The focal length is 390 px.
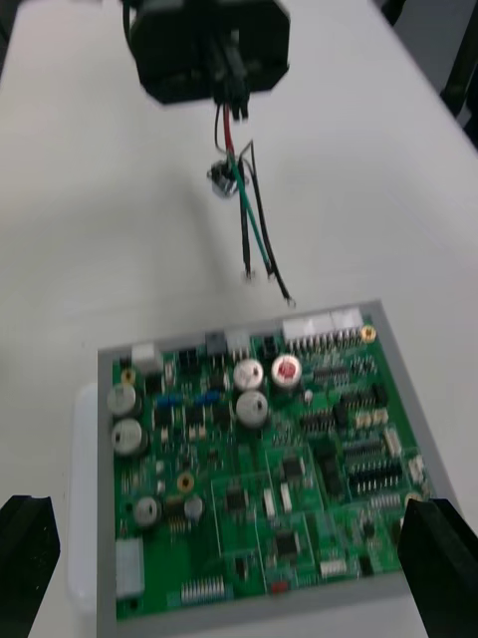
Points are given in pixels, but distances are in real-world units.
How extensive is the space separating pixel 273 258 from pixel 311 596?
0.333 metres

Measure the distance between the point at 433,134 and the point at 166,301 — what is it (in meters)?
0.450

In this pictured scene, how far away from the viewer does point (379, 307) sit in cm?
25.8

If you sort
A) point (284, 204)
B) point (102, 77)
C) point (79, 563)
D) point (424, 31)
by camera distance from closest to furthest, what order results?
point (79, 563) → point (284, 204) → point (102, 77) → point (424, 31)

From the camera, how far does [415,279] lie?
1.419 feet

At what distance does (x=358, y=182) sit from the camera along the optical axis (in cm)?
51.6

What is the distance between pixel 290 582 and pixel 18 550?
15.9cm

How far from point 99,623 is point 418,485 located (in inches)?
6.98

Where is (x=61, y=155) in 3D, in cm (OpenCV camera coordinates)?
(-26.4, -25.4, 59.6)

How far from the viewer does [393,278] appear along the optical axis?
434 mm

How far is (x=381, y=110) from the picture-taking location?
588 millimetres

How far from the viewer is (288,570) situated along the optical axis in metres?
0.195

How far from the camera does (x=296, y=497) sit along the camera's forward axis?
21.0 centimetres

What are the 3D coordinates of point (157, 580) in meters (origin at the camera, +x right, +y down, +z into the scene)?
(-0.039, 0.133, 0.198)

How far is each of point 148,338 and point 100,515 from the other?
0.224m

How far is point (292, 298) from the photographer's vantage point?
0.429 meters

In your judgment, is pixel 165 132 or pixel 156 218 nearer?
pixel 156 218

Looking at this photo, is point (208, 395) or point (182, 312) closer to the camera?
point (208, 395)

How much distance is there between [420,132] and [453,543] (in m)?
0.616

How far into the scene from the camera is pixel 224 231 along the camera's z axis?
19.20 inches

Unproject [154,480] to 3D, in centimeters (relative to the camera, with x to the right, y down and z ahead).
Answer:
(-4.4, 9.1, 22.0)

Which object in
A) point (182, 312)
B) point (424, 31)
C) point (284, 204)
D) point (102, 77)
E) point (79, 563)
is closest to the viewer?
point (79, 563)

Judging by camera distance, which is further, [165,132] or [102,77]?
[102,77]
